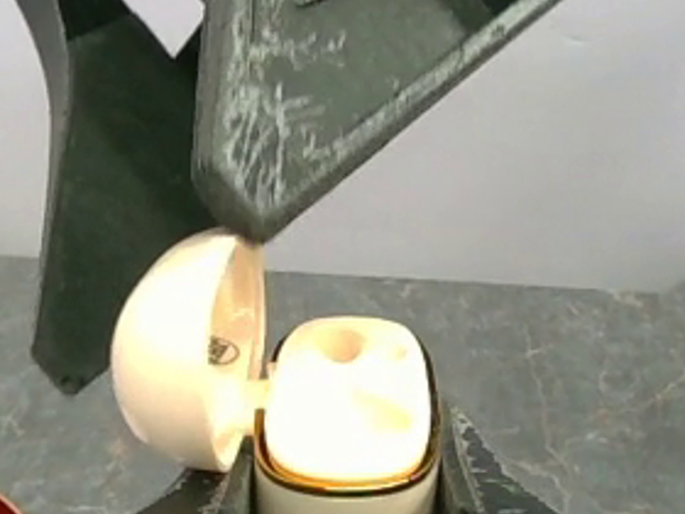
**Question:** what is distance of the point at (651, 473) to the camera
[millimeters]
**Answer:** 542 mm from the camera.

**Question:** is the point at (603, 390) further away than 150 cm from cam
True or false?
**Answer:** false

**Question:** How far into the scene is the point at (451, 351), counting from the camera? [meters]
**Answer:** I'd estimate 0.686 m.

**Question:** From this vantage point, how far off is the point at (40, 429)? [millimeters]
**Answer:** Estimated at 632 mm.

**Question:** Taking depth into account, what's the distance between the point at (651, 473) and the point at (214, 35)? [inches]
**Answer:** Around 18.8 in, point to point.

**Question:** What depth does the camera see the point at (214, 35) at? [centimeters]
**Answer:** Depth: 13.6 cm.

